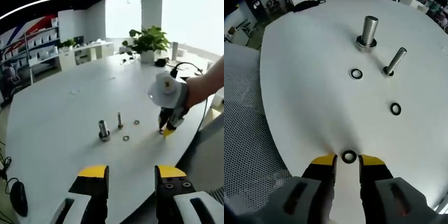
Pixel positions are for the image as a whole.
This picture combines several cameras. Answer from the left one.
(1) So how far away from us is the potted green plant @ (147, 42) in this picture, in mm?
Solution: approximately 847mm
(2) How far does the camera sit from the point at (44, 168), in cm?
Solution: approximately 29.4cm
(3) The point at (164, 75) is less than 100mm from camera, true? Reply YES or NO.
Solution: NO
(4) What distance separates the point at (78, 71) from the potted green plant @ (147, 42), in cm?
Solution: approximately 64.0cm
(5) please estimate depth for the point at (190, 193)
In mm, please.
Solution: approximately 51mm
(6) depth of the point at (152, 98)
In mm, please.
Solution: approximately 254mm
